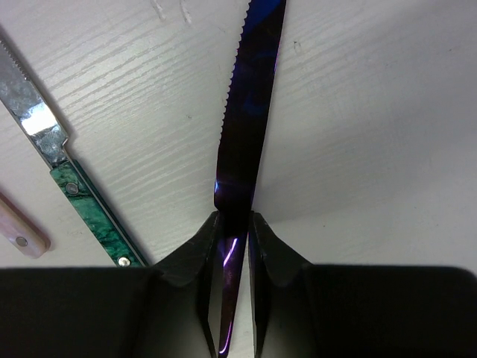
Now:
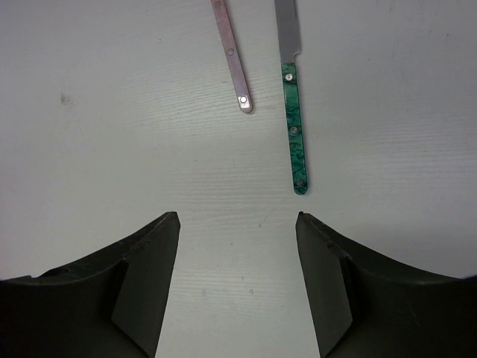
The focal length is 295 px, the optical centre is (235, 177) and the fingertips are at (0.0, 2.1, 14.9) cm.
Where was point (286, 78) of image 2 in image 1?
[68, 191]
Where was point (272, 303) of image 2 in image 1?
out of view
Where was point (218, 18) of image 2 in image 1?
out of view
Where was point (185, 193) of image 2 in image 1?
out of view
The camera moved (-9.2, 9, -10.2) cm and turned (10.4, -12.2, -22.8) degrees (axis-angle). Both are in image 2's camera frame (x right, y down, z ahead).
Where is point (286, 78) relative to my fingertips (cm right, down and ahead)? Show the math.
In image 1: (68, 191)
Lens distortion: small
Corrected for the turn = (68, 191) rotated by (-10.4, 12.2, 22.8) degrees = (138, 191)
Shift in x = 138 - 286 = -148 px
Pixels from centre = 138 - 235 = -97 px
Depth = (focal length × move right - pixels from centre × move ahead) / shift = (295 × (-9.2) - (-97) × (-10.2)) / (-148) = (-2714 - 989.4) / (-148) = -3703.4 / (-148) = 25.0 cm
Right of the camera = (x - centre x) × depth / focal length = (286 - 235) × 25.0 / 295 = 4.3 cm
Down from the camera = (y - centre y) × depth / focal length = (78 - 177) × 25.0 / 295 = -8.4 cm
Offset = (right, down, depth) - fingertips = (4.3, -8.4, 25.0) - (0.0, 2.1, 14.9) = (4.3, -10.5, 10.1) cm
Between the fingers? no
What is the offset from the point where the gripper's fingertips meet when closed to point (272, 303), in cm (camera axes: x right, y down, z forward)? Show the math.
In image 1: out of view, so can't triangulate
Estimated depth ≈ 28.2 cm
Right of the camera = (x - centre x) × depth / focal length = (272 - 235) × 28.2 / 295 = 3.5 cm
Down from the camera = (y - centre y) × depth / focal length = (303 - 177) × 28.2 / 295 = 12.0 cm
Offset = (right, down, depth) - fingertips = (3.5, 12.0, 28.2) - (0.0, 2.1, 14.9) = (3.5, 9.9, 13.3) cm
Between the fingers? no
